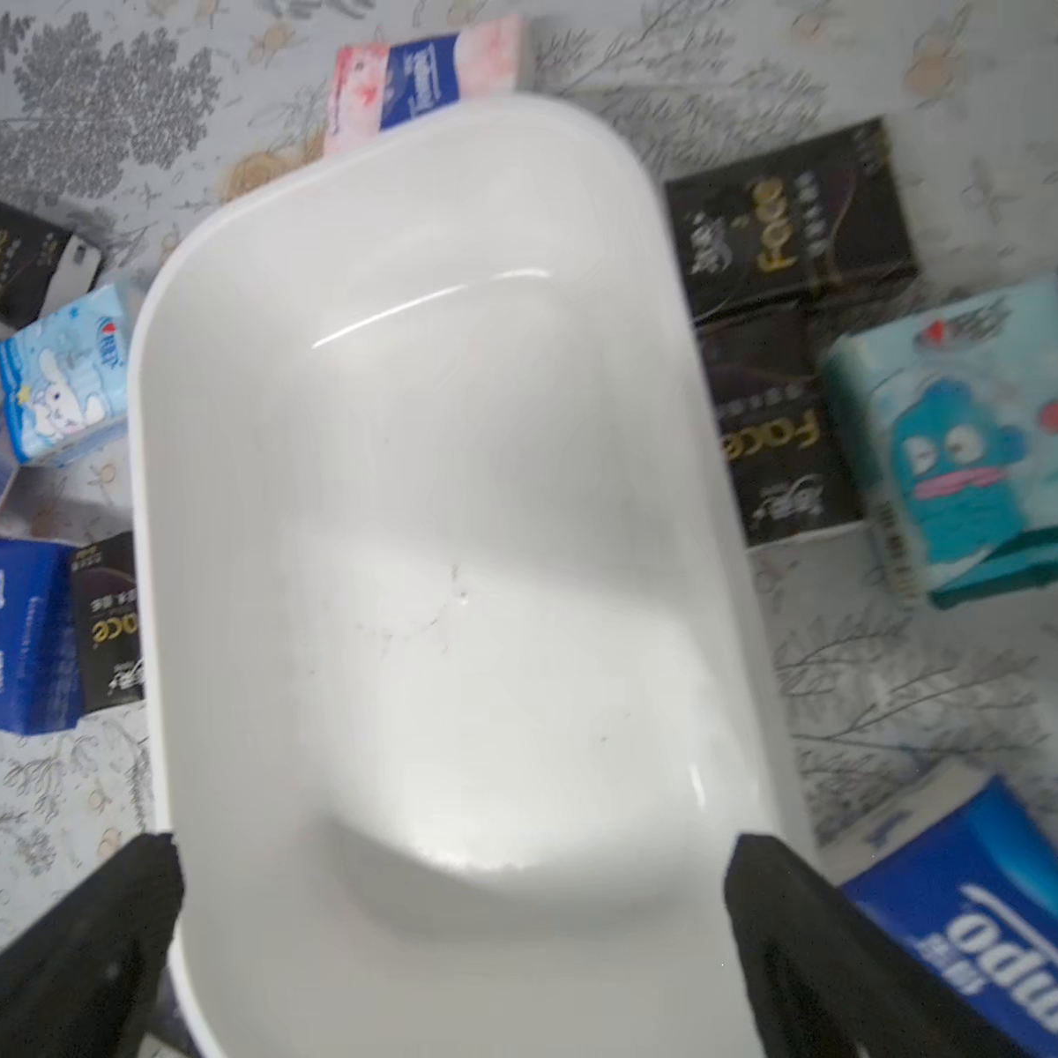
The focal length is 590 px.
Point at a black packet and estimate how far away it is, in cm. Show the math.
Location: (787, 222)
Endpoints: (771, 151), (807, 302)
Size in pixels = √((807 − 771)² + (302 − 151)²) = 155 px
Actual size ≈ 4.5 cm
Depth = focal length × actual size ÷ size in pixels = 590 × 4.5 ÷ 155 = 17.1 cm
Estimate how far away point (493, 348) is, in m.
0.220
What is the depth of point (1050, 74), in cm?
18.1
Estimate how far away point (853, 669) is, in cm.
17.9
